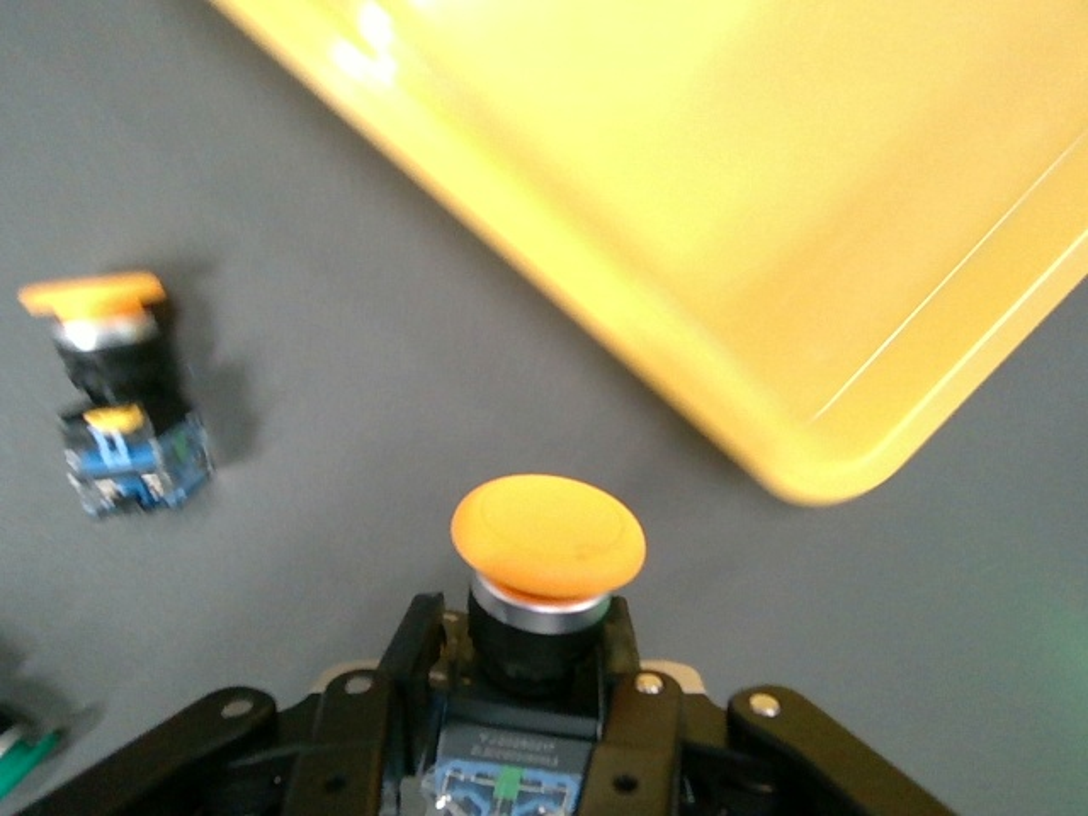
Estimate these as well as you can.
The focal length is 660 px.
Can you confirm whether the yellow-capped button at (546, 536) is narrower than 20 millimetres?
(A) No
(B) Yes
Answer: A
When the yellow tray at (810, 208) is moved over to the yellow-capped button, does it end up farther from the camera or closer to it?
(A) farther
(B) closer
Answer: B
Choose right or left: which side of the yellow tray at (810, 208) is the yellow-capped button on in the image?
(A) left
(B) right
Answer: A
